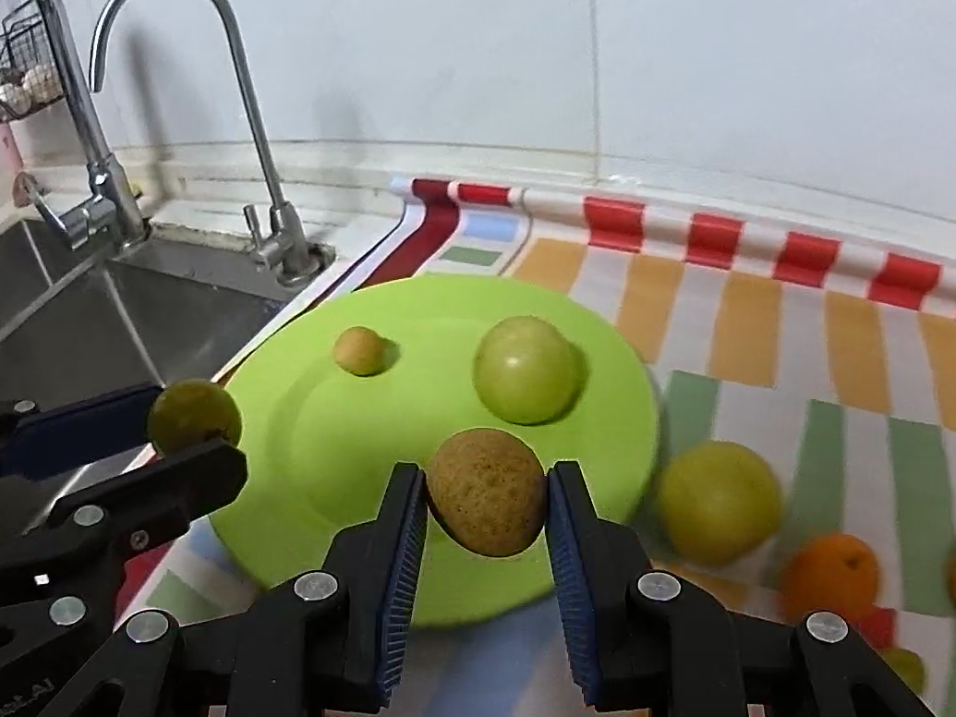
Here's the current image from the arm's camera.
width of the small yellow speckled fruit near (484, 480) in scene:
2.4 centimeters
